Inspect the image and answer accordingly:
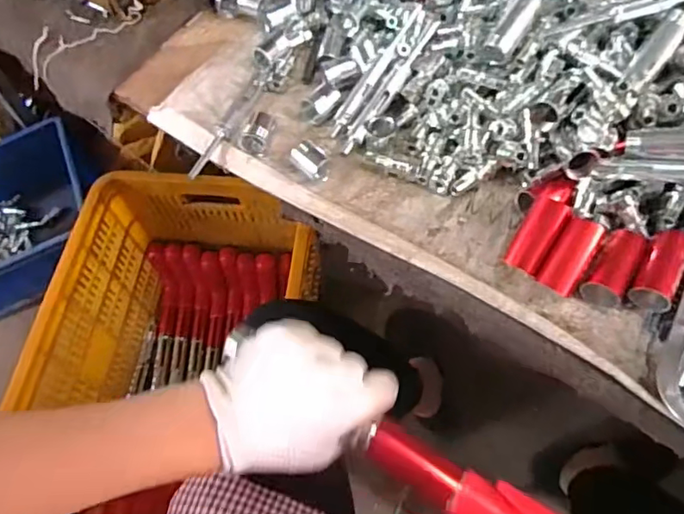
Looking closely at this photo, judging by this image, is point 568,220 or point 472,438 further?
point 472,438

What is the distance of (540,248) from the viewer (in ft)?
1.427

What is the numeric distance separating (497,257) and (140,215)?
69.4 centimetres

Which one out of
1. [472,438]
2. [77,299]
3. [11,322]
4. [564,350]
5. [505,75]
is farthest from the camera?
[11,322]

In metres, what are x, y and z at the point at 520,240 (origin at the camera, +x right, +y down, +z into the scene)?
(0.146, -0.014, 0.443)

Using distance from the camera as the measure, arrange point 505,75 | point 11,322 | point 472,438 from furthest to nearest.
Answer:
point 11,322, point 472,438, point 505,75

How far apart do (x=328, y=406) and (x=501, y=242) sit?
219mm

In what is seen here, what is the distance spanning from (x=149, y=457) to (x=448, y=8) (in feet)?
1.616

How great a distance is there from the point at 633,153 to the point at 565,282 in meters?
0.127

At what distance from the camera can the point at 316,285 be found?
3.165 feet

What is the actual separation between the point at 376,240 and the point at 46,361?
55.6cm

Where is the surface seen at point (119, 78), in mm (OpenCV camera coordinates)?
(-243, -195, 593)

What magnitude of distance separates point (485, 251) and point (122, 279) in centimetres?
71.4

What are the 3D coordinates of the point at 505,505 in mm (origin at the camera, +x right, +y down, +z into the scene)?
(99, 151, 330)

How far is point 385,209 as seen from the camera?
49.3 cm

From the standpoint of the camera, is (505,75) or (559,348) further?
(505,75)

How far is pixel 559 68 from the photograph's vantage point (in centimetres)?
47.9

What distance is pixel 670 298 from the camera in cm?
41.2

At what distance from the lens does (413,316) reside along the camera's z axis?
102.3 cm

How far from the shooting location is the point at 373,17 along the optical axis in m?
0.595

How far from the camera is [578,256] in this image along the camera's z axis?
42.4 centimetres

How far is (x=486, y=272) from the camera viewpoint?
1.498 ft

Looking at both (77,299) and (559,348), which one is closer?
(559,348)
